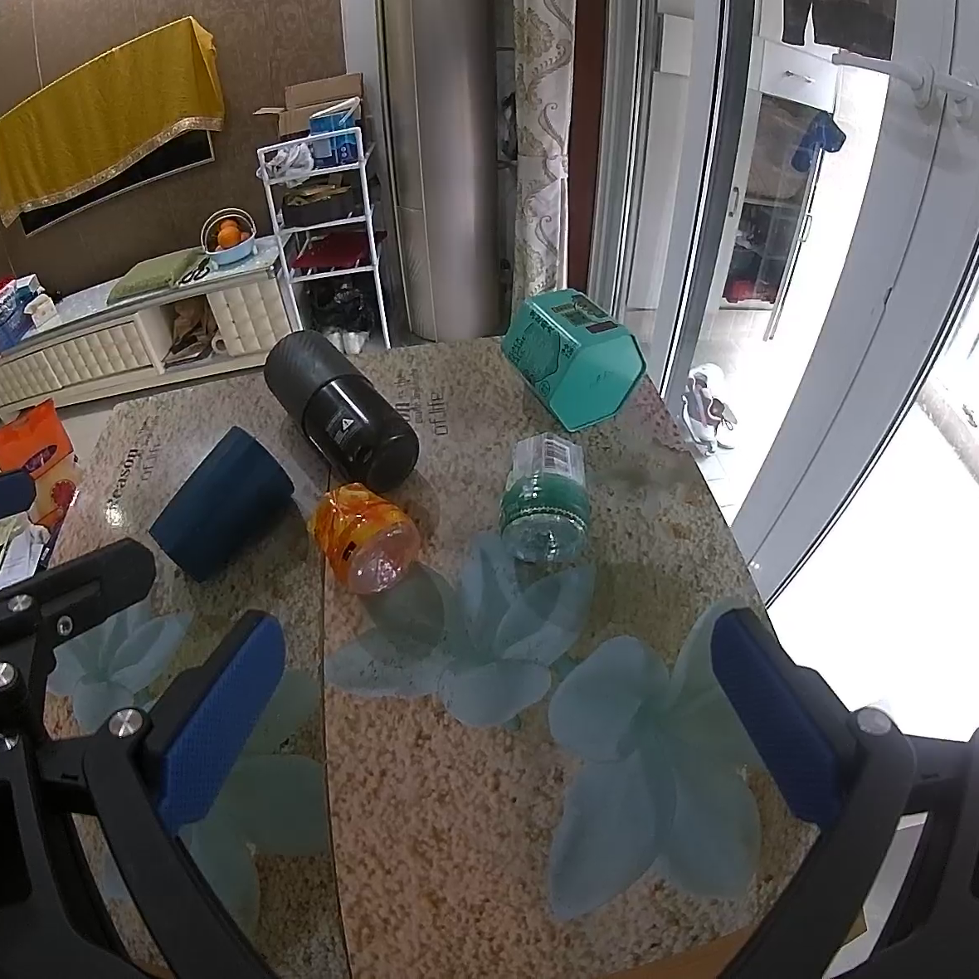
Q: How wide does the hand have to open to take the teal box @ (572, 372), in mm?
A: 92 millimeters
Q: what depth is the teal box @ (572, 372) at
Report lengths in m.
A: 0.404 meters
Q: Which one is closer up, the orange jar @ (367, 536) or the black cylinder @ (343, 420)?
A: the orange jar
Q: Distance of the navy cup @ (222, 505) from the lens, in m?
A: 0.344 meters
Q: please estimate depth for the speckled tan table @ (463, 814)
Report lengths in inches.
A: 9.9 inches
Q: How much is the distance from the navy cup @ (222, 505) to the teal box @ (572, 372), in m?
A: 0.294 meters
